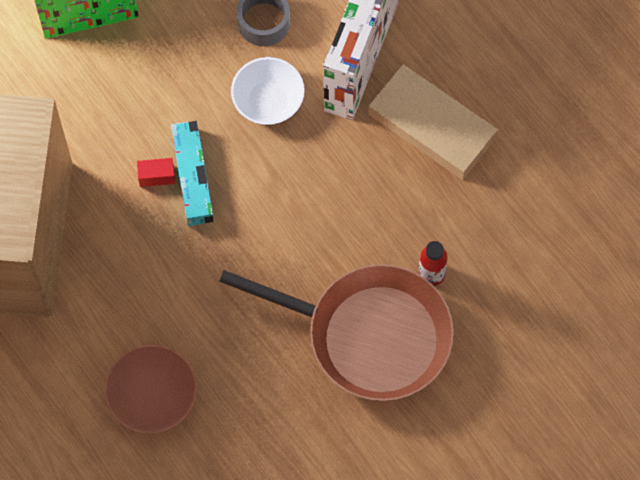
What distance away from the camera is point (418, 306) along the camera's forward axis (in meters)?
3.99

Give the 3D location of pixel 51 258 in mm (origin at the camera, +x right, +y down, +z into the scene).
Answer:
(-450, 31, 3935)

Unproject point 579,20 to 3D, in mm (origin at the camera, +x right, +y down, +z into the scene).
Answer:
(462, -391, 4178)

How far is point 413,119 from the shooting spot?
407.2 centimetres

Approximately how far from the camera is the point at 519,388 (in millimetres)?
3943

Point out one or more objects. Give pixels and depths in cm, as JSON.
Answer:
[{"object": "bowl", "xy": [267, 90], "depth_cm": 413.1}, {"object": "box", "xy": [156, 172], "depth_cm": 404.1}]

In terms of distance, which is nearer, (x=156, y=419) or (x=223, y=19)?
(x=156, y=419)

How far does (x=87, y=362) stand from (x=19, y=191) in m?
0.36

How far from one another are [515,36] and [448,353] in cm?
61.9

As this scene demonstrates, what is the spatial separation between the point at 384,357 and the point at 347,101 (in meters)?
0.45

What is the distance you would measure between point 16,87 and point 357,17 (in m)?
0.63

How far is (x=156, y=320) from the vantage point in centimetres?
398.9

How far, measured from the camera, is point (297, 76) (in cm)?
410.3

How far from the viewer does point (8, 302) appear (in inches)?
154.85

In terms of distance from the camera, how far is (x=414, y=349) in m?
3.96

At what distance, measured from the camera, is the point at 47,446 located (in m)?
3.91
